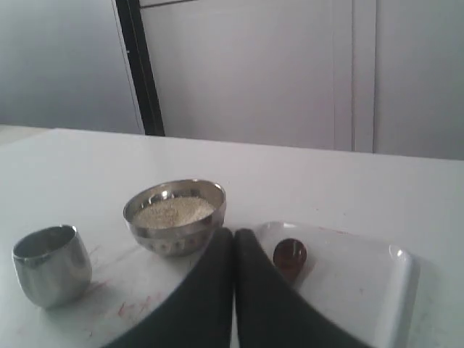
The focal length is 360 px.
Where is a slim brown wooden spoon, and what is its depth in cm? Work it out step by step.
Location: (288, 257)
Endpoints: (274, 250), (302, 267)
Apparent size = sqrt((302 - 274)^2 + (267 - 250)^2) = 33 px
Real size: about 3.7 cm
Distance from the camera = focal length * real size / apparent size = 360 * 3.7 / 33 = 40.4 cm
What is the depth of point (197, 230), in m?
0.453
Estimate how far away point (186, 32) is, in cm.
133.5
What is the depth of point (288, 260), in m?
0.423
